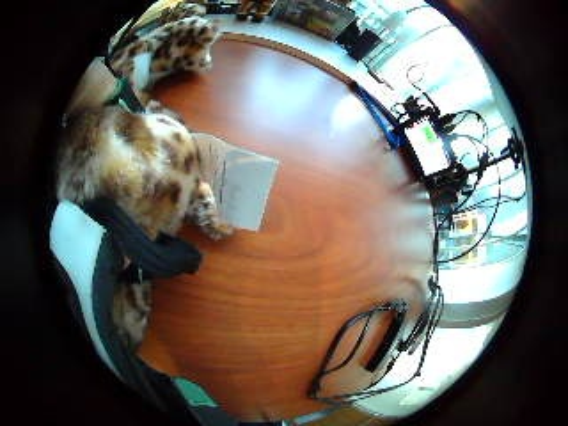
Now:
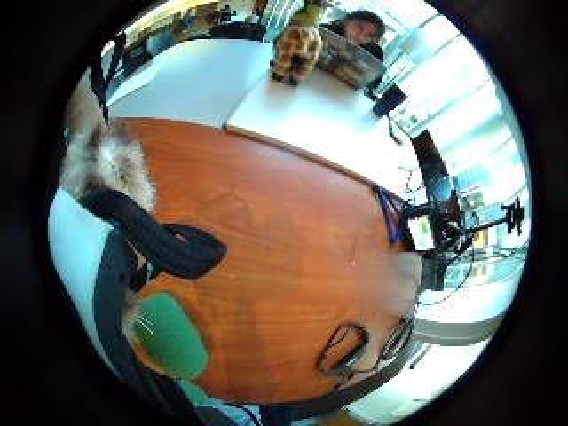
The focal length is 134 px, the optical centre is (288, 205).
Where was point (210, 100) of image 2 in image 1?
out of view
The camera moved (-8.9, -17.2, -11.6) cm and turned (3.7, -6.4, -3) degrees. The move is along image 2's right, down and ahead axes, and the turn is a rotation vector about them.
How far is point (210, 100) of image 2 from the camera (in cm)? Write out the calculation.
In image 1: out of view, so can't triangulate
Depth ≈ 24.2 cm
